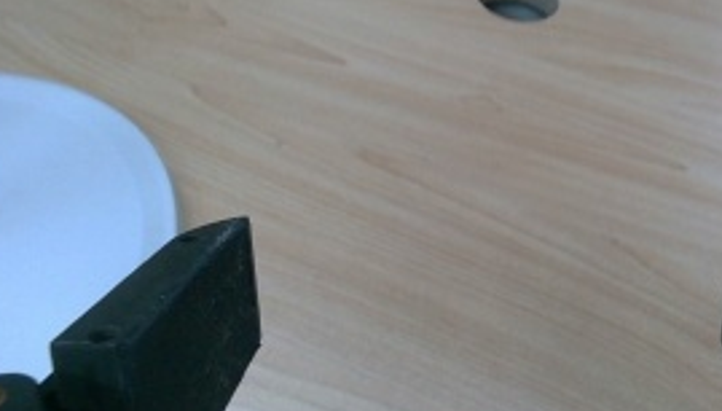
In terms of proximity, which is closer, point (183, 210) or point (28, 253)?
point (28, 253)

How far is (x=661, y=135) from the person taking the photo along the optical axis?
27.1 cm

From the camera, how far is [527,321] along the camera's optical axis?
214 mm

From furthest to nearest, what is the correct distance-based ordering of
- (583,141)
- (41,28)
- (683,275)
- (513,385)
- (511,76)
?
(41,28)
(511,76)
(583,141)
(683,275)
(513,385)

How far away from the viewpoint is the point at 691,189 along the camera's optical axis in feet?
0.821

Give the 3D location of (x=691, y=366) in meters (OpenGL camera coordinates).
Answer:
(0.121, -0.059, -0.199)

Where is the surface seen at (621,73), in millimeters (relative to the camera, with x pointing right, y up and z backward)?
(142, 72, -301)

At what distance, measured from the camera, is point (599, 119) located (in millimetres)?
279

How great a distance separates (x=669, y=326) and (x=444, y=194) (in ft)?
0.345

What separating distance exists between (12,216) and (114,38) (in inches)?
4.82

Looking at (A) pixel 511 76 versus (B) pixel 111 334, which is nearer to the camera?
(B) pixel 111 334

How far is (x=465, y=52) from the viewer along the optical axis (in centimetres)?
31.2

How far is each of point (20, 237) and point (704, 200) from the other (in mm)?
279

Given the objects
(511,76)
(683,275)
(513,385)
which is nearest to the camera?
(513,385)

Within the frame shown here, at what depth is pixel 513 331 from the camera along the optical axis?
21.1cm

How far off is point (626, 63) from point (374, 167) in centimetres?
16.0

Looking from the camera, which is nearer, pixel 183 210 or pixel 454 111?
pixel 183 210

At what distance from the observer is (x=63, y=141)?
25.9 centimetres

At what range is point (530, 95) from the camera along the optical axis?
29.0 cm

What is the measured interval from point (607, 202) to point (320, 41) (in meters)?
0.171

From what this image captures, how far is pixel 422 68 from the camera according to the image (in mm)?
304

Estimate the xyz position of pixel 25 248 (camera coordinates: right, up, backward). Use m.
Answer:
(-0.118, -0.015, -0.226)

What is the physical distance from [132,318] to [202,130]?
216 mm
